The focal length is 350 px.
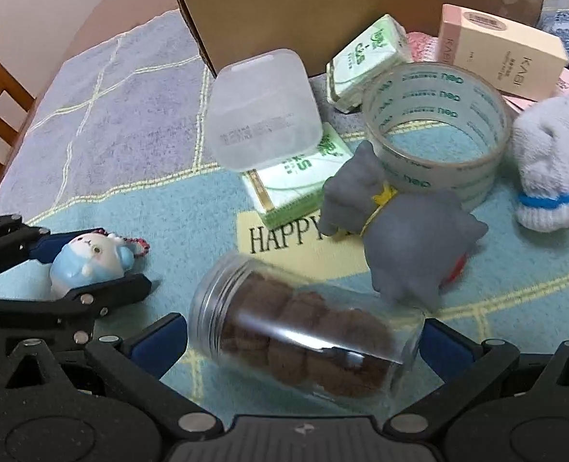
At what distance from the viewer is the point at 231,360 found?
0.423 feet

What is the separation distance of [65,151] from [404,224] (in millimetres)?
323

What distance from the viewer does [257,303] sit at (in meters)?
0.13

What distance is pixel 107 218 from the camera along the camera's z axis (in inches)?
9.61

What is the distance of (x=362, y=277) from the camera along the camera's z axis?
0.18 m

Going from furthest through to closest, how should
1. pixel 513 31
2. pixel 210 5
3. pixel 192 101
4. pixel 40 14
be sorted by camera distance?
pixel 40 14 → pixel 192 101 → pixel 210 5 → pixel 513 31

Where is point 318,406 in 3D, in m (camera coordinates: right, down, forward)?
(0.015, 0.084, 0.157)

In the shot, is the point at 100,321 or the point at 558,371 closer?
the point at 558,371

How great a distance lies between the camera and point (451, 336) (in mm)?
102

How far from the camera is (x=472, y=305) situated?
16.1cm

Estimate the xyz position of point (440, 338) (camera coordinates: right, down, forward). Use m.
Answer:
(0.051, 0.035, 0.107)

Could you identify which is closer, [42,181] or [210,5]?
[210,5]

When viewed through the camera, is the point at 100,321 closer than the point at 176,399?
No

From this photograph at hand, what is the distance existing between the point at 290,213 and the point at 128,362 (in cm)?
13.7

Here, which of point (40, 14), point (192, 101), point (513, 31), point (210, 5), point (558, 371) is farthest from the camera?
point (40, 14)

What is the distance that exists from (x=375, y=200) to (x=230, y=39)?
157 millimetres

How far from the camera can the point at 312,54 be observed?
0.24 m

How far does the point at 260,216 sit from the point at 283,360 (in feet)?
0.31

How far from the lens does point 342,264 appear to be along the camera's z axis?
0.19 metres

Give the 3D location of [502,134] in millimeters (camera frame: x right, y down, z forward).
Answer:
(115, -52, 161)

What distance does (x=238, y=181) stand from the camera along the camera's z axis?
23.2 cm

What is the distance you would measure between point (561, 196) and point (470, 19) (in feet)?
0.36

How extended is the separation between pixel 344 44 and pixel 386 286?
18.6cm
